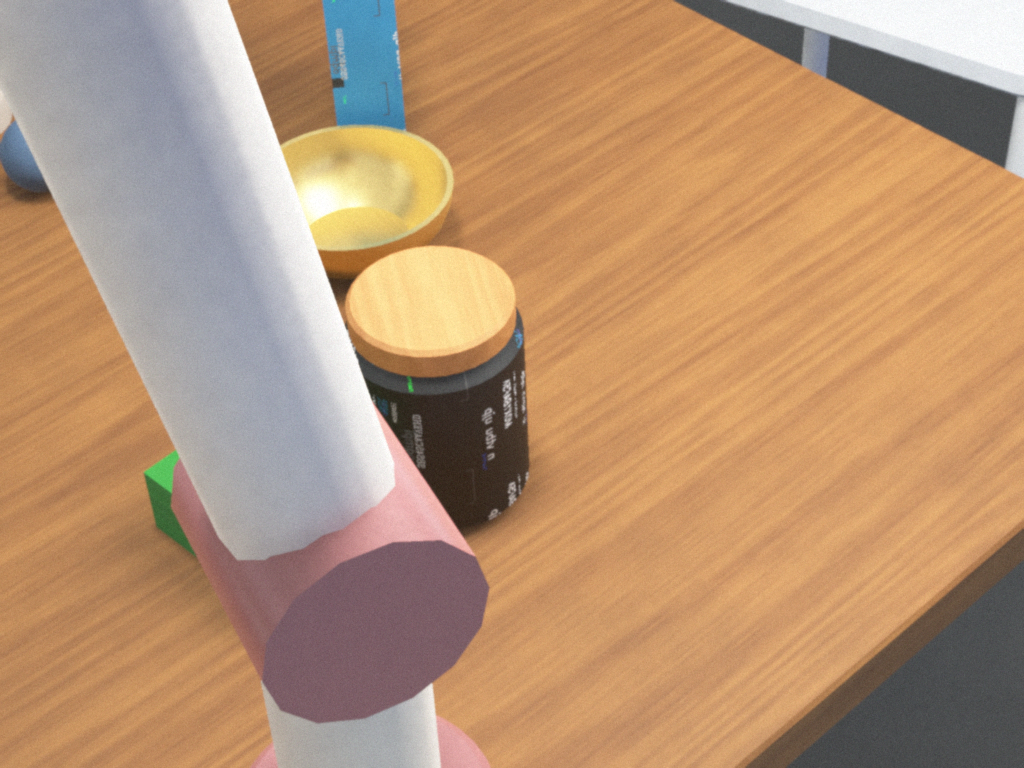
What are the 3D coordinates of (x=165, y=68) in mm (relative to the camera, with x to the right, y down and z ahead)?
(-79, -72, 433)

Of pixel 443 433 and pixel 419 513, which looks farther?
pixel 443 433

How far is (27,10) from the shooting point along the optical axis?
41.4 cm

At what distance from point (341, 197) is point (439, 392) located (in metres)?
0.261

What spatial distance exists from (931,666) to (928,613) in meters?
0.876

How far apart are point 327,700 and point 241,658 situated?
21.8 centimetres

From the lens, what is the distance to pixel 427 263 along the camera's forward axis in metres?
0.807

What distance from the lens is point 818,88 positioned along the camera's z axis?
1.081 metres

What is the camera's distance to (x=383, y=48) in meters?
0.980

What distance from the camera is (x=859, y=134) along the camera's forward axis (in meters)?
1.047

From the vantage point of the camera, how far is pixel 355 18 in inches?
38.05

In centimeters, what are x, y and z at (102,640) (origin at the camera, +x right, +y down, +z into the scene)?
(-17.3, 10.8, 80.1)

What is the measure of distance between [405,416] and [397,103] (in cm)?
27.2

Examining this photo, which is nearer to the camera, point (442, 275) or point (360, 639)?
point (360, 639)

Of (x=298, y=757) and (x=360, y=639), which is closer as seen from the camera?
(x=360, y=639)

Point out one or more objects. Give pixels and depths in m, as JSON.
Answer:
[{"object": "jar", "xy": [447, 372], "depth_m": 0.773}]

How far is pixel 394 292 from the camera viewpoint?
0.794m

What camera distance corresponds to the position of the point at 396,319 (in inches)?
30.74
